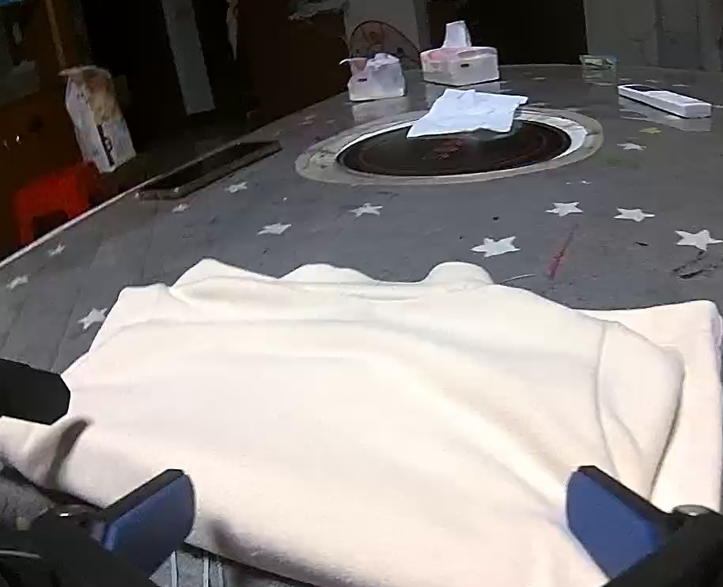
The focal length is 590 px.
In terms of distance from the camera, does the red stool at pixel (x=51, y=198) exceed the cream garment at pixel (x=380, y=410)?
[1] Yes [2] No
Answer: [1]
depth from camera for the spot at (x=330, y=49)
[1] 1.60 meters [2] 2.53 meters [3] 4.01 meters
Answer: [3]
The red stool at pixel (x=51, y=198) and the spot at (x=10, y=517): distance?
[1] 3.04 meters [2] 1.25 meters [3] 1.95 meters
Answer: [3]
